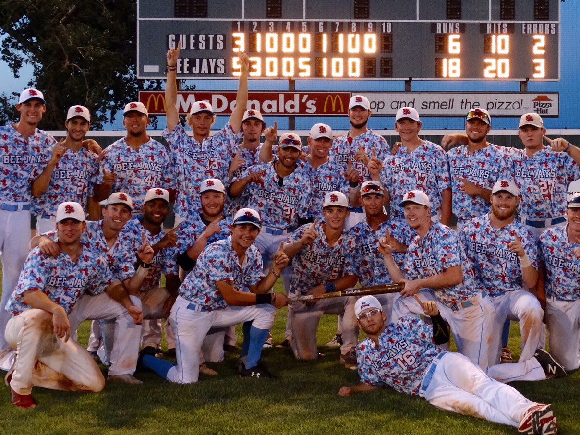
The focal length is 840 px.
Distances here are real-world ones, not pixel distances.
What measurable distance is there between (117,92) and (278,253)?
949 inches

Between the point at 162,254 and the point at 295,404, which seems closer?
the point at 295,404

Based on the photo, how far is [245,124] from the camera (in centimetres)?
830

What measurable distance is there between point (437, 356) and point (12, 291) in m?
3.73

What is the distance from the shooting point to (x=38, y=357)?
6462 mm

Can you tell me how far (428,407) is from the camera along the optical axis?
5.87 metres

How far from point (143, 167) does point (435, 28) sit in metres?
11.0

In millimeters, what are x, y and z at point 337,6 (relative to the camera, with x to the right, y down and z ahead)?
(978, -4380, 17205)

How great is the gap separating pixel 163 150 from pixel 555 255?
3.60m

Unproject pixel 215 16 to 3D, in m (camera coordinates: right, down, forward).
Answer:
(-1.53, -4.18, 17.37)

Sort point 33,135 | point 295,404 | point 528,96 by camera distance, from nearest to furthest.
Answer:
1. point 295,404
2. point 33,135
3. point 528,96

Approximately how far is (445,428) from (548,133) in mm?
14994

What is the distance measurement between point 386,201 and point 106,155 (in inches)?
101

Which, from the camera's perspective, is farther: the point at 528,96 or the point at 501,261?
the point at 528,96

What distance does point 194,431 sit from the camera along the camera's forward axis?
5.56 metres

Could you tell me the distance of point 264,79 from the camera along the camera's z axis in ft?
56.9

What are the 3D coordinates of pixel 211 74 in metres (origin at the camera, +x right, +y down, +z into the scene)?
(-1.62, -2.96, 17.40)

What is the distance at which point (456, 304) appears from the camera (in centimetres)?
650

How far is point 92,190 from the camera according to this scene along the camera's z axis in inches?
305

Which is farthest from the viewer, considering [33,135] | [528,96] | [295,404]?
[528,96]

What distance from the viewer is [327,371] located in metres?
7.11

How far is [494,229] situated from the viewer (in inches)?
262

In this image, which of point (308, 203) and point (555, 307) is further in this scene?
point (308, 203)
